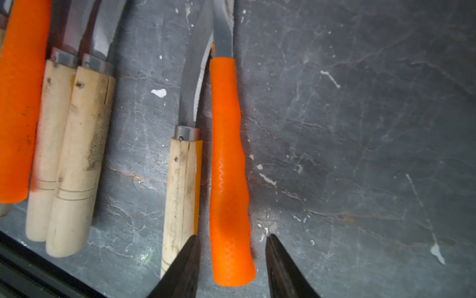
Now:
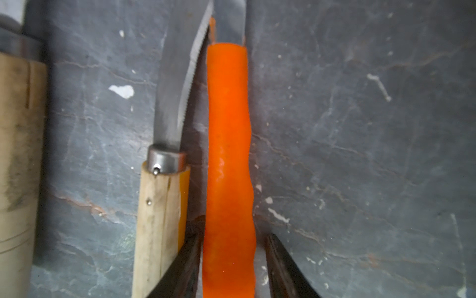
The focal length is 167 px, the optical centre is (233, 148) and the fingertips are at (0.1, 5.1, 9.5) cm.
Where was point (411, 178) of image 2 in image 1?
[367, 145]
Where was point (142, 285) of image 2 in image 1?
[171, 221]
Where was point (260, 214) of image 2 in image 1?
[254, 178]
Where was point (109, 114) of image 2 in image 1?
[150, 108]
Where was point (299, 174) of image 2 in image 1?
[280, 145]
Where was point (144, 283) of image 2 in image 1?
[172, 219]
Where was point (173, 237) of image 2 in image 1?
[191, 186]
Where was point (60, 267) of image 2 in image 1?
[108, 226]
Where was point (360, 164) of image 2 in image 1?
[325, 135]
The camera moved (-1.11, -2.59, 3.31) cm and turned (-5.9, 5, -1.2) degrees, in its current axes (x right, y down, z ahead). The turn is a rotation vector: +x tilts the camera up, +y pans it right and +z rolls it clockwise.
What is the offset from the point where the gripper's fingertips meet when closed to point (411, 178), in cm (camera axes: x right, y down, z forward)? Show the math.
Same point in image 1: (367, 145)
Lens distortion: small
Corrected for the turn = (367, 145) rotated by (5.9, -5, 1.2) degrees = (345, 131)
Parallax in x = 345 - 411 = -66 px
Pixels from centre = 345 - 233 = 112 px
Depth = (focal length × move right - pixels from centre × move ahead) / parallax = (167 × (-1.11) - 112 × 3.31) / (-66) = (-185.37 - 370.72) / (-66) = -556.09 / (-66) = 8.4 cm
Right of the camera = (x - centre x) × depth / focal length = (411 - 233) × 8.4 / 167 = 9.0 cm
Down from the camera = (y - centre y) × depth / focal length = (178 - 148) × 8.4 / 167 = 1.5 cm
Offset = (right, down, depth) - fingertips = (9.0, 1.5, 8.4) - (0.1, 5.1, 9.5) = (8.9, -3.6, -1.1) cm
Between the fingers? no
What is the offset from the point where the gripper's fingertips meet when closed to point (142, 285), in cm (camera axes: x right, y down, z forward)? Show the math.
Same point in image 1: (171, 221)
Lens distortion: small
Corrected for the turn = (171, 221) rotated by (5.9, -5, 1.2) degrees = (155, 202)
Parallax in y = 202 - 285 = -83 px
Pixels from centre = 202 - 148 = 54 px
Depth = (focal length × move down - pixels from centre × move ahead) / parallax = (167 × (-2.59) - 54 × 3.31) / (-83) = (-432.53 - 178.74) / (-83) = -611.27 / (-83) = 7.4 cm
Right of the camera ≈ -4.0 cm
Down from the camera ≈ 5.7 cm
Offset = (right, down, depth) - fingertips = (-4.0, 5.7, 7.4) - (0.1, 5.1, 9.5) = (-4.1, 0.6, -2.1) cm
Between the fingers? maybe
